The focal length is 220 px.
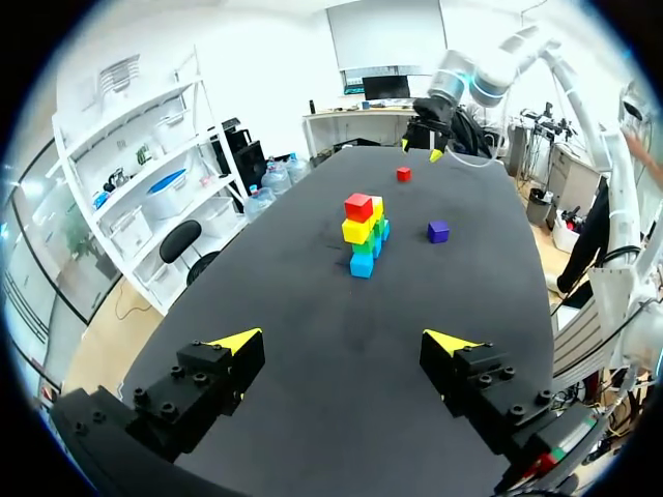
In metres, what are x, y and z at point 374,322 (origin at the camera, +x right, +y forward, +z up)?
(0.047, 0.295, -0.098)

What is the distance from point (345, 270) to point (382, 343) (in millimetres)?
147

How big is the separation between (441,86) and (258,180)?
1782mm

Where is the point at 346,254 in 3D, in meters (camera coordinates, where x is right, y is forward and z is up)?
(0.009, 0.406, -0.002)

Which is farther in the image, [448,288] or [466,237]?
[466,237]

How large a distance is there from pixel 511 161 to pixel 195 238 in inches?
135.18

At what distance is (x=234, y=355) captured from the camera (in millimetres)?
75

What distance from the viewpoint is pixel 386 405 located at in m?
0.206

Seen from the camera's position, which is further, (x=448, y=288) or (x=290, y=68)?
(x=290, y=68)

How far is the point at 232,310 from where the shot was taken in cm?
34.6

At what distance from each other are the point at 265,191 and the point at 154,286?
110.9cm

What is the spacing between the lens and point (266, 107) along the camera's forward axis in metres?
2.071

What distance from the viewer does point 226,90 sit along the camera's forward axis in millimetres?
1560

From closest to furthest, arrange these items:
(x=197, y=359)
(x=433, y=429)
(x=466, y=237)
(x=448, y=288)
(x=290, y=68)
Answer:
(x=197, y=359)
(x=433, y=429)
(x=448, y=288)
(x=466, y=237)
(x=290, y=68)

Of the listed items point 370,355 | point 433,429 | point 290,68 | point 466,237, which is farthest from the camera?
point 290,68

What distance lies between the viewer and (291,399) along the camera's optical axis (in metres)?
0.226

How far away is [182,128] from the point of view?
3.381 feet

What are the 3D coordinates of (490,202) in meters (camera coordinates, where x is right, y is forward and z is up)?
(0.385, 0.458, 0.132)

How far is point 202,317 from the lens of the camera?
340mm

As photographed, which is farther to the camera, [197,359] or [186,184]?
[186,184]

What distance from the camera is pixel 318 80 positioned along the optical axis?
8.324 ft

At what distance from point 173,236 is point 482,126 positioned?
2467mm

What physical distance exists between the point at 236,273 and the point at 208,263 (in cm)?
87.6
